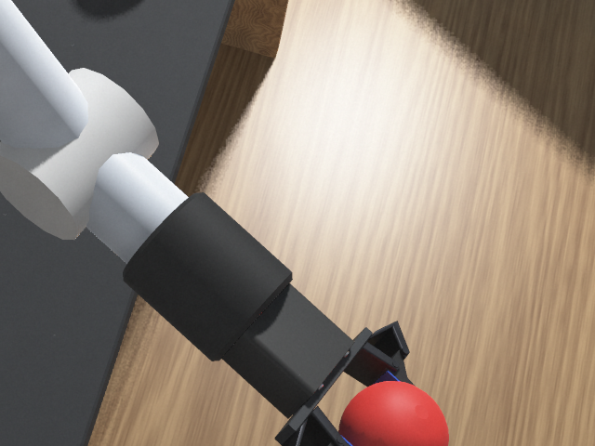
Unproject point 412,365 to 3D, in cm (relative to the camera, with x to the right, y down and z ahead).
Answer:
(15.2, 18.9, 167.6)

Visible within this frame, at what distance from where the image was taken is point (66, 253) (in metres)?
0.890

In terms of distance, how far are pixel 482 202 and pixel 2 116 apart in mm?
1184

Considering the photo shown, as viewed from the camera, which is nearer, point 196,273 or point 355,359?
point 196,273

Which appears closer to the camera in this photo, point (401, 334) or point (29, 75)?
point (29, 75)

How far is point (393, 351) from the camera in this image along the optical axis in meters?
0.779

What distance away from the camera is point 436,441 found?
0.715 metres

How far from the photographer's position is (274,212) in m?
1.748

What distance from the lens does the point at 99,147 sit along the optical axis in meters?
0.722

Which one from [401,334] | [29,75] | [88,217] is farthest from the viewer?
[401,334]

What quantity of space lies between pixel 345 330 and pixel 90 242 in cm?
82.7

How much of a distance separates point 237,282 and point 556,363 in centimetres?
107.5

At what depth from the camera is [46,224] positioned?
0.751 m

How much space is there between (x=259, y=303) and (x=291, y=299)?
0.128ft

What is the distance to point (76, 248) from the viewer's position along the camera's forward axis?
2.929 feet

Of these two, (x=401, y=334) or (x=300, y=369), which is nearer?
(x=300, y=369)

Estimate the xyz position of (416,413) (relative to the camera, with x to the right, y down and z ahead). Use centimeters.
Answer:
(6.7, 10.8, 71.5)

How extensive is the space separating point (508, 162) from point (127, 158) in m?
1.172

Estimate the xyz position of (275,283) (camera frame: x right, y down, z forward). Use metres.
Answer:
(-0.012, 0.035, 0.719)

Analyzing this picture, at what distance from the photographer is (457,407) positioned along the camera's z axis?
5.441 ft

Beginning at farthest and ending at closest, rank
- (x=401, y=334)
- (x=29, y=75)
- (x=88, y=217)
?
(x=401, y=334)
(x=88, y=217)
(x=29, y=75)

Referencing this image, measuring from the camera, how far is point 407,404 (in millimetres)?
717

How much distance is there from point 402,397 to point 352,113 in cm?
114.4
